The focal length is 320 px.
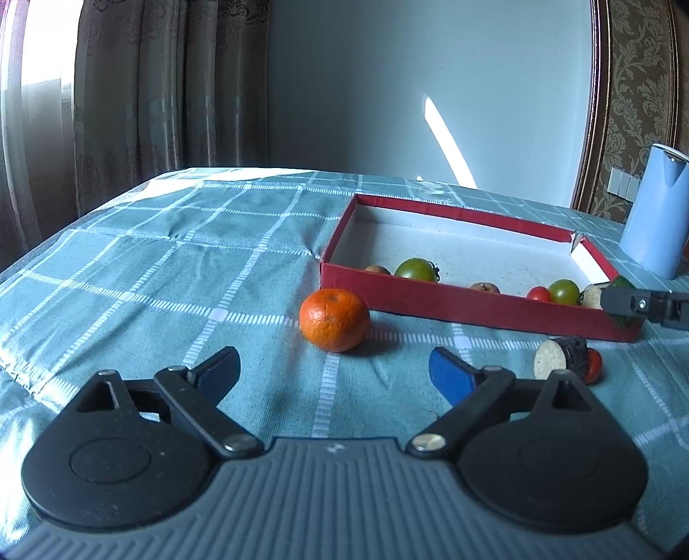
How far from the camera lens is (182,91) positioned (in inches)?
31.30

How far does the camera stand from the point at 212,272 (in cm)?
27.3

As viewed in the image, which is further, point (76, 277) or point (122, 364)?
point (76, 277)

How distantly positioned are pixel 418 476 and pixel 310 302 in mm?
154

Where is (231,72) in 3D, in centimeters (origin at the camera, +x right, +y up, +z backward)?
(-38.0, 73.4, -96.6)

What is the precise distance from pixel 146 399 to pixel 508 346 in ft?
0.756

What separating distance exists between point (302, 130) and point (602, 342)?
1.230 meters

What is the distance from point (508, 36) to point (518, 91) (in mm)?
214

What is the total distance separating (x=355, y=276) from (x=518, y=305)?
125mm

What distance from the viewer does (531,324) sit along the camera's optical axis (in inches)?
8.57

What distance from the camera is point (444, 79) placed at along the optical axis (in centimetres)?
92.7

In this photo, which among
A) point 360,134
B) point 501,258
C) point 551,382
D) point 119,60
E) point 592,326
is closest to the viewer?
point 551,382

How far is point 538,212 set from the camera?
0.538m

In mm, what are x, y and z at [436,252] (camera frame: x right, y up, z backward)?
(108, 22, -332)

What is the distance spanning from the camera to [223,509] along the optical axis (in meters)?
0.042

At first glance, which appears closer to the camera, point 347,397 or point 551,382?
point 551,382

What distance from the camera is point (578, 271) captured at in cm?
32.0

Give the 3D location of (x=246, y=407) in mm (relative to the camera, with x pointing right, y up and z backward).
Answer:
(-47, -72, -158)

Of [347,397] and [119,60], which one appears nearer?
[347,397]

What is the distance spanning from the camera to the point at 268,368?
0.184m

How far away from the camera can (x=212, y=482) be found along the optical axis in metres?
0.049

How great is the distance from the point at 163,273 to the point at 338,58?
1114 millimetres

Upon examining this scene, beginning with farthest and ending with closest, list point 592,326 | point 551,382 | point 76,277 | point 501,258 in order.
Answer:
point 501,258 > point 76,277 > point 592,326 > point 551,382
